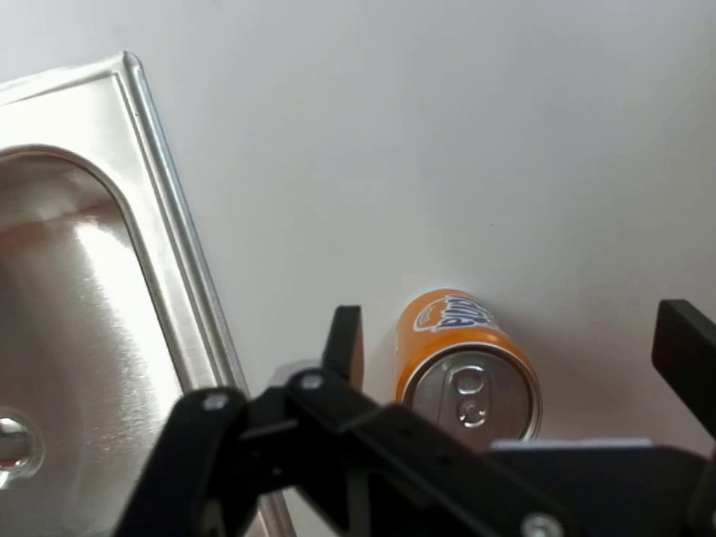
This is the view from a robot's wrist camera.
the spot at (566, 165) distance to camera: 11.5 inches.
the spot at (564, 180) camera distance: 11.6 inches.
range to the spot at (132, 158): 11.7 inches.
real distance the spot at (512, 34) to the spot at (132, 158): 8.2 inches.
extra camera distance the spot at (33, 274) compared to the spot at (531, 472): 9.3 inches.
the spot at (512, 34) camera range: 11.2 inches.
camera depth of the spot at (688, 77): 11.1 inches.
